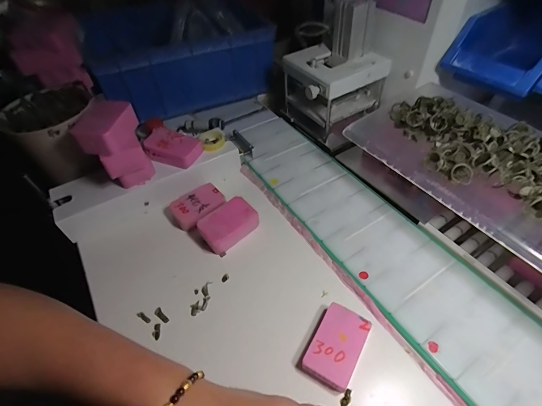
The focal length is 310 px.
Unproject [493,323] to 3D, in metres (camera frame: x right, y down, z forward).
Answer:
(0.227, 0.123, 0.306)

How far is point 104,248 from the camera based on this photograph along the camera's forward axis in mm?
434

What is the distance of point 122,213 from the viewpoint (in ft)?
1.399

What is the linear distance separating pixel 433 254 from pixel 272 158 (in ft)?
0.888

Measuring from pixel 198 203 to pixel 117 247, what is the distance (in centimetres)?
13.0

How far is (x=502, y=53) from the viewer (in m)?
0.504

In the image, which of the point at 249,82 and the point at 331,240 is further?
the point at 249,82

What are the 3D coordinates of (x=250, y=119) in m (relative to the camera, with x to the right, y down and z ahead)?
(-0.038, -0.163, 0.605)

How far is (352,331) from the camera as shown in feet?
0.981

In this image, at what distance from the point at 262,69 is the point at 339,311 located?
1.664 feet

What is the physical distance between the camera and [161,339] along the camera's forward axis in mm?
328

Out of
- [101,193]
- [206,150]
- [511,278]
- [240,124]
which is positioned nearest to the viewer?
[511,278]

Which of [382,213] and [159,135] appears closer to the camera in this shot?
[382,213]

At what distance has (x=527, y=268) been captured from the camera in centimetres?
34.7

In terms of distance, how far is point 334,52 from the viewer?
20.52 inches

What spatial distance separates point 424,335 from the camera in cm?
30.4

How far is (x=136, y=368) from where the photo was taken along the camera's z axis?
0.761 feet

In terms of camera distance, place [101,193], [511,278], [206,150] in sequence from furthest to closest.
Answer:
1. [206,150]
2. [101,193]
3. [511,278]

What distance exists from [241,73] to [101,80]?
0.247 m

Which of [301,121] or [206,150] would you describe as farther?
[301,121]

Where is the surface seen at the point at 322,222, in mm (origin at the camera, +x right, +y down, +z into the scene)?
(70, 27, 408)

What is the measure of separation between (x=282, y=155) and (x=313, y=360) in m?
0.314

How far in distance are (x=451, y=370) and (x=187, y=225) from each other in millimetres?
338
